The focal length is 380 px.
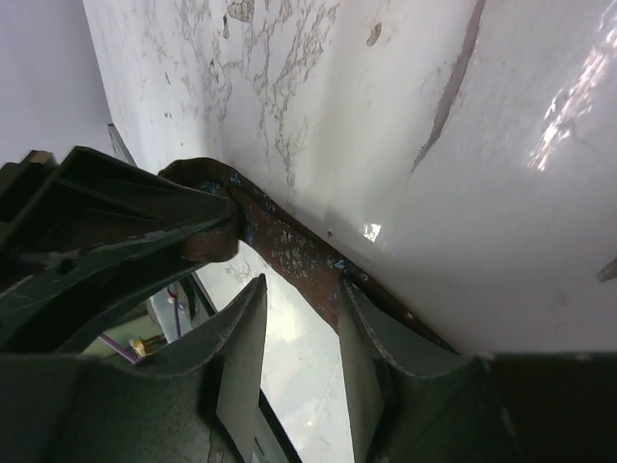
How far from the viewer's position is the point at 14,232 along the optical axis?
15.1cm

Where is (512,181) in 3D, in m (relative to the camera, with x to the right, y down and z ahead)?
(0.048, -0.012, 0.087)

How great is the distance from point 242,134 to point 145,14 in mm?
169

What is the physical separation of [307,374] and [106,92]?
1.814 feet

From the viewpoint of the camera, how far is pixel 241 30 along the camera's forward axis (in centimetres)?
17.1

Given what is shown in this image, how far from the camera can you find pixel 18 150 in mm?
627

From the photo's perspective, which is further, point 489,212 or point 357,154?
point 357,154

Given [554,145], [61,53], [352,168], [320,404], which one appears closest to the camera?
[554,145]

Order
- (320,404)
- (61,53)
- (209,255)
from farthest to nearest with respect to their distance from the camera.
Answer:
(61,53) > (320,404) > (209,255)

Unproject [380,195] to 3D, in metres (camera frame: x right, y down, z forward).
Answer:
(0.025, -0.013, 0.127)

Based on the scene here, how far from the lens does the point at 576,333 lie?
8.6 cm

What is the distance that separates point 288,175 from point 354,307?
8.7 centimetres

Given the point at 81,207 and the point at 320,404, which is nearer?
the point at 81,207

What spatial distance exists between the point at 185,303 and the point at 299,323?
1.030 feet

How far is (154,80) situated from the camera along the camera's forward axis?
1.057ft

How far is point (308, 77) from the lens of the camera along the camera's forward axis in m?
0.140

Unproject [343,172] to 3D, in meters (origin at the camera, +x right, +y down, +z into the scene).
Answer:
(0.014, -0.022, 0.141)

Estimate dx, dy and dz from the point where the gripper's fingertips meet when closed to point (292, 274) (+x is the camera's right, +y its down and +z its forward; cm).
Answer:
(-0.5, -0.1, 3.1)

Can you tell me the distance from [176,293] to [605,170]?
0.519 metres

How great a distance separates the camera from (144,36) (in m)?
0.308

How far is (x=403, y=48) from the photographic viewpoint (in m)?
0.101

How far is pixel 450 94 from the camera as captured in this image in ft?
0.307

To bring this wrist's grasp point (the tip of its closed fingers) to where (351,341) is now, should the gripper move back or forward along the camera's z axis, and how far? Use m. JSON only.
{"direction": "back", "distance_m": 0.043}

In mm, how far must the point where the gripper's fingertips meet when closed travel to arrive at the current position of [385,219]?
43

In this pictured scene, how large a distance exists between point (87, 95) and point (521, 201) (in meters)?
0.715

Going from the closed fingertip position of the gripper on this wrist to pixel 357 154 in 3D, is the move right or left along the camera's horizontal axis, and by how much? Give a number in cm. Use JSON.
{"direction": "right", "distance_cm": 1.9}

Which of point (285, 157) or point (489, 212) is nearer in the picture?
point (489, 212)
